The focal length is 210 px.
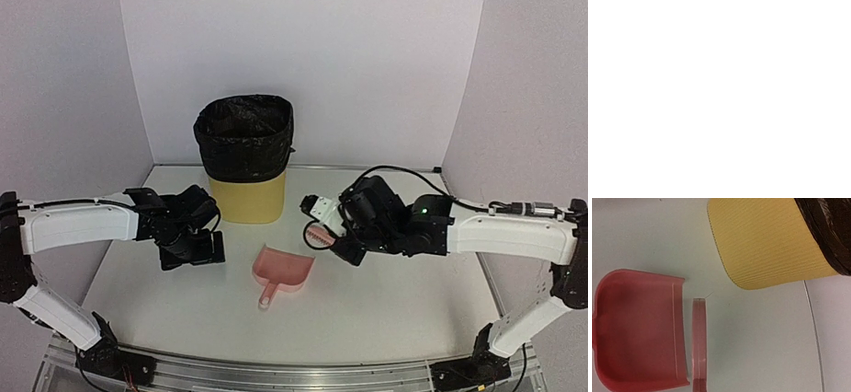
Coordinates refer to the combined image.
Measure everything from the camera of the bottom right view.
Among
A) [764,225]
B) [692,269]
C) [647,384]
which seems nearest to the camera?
[647,384]

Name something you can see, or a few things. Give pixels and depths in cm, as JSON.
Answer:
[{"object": "flat pink brush", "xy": [699, 346], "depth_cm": 12.8}, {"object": "yellow bin", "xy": [771, 231], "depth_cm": 25.6}, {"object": "pink dustpan", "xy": [636, 339], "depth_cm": 22.9}]

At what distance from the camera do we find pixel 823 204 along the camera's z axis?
0.19m

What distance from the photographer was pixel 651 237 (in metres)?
0.27

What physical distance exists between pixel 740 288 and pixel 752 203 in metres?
0.15

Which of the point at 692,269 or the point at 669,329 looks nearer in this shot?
the point at 669,329

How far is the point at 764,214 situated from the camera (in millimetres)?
255

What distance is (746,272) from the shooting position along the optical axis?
323 mm

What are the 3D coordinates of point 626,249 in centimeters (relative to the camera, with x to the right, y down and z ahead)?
(-12.1, -6.0, 24.3)

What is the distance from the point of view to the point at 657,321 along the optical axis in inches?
9.96

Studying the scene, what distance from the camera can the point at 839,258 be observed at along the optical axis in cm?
21.5

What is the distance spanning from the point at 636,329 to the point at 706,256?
16.1 cm

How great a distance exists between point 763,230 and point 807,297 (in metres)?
0.34

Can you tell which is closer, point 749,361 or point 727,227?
point 727,227

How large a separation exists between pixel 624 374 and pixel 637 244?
0.17 meters

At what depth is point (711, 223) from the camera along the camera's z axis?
34.5cm

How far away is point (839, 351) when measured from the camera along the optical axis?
523mm

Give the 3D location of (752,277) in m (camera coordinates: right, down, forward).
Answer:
(0.049, -0.028, 0.326)
